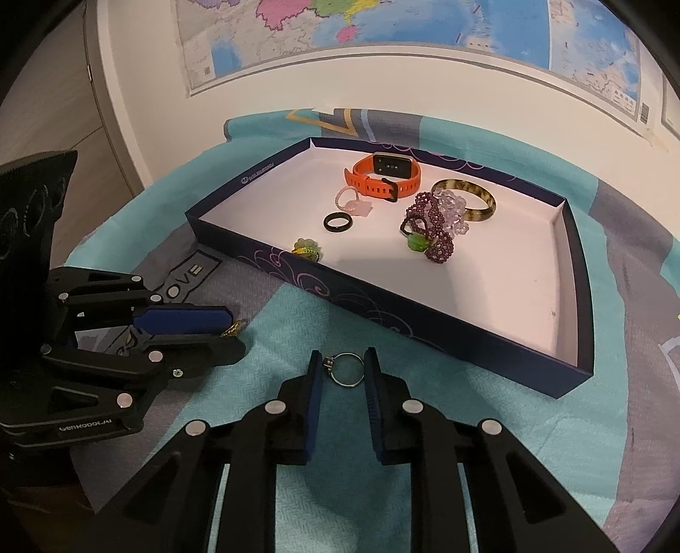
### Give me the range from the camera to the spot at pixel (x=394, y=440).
Close to 0.07 m.

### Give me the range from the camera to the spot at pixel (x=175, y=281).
Close to 0.18 m.

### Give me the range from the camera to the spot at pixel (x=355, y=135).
Close to 0.35 m.

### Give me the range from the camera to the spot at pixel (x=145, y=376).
Close to 0.08 m.

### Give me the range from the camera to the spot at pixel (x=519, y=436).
Close to 0.09 m.

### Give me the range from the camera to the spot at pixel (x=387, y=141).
Close to 0.33 m.

